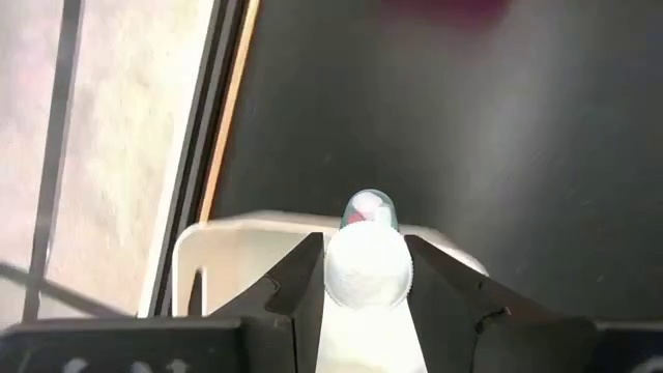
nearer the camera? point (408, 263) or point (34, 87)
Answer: Point (408, 263)
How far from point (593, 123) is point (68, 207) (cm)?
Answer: 170.3cm
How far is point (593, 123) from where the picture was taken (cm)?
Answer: 23.9cm
